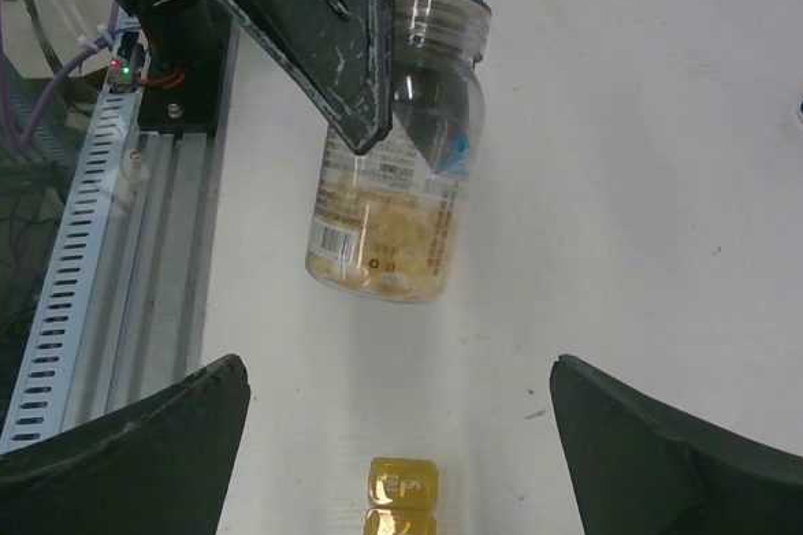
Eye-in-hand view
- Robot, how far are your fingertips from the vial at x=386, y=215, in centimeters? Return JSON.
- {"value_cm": 4.8}
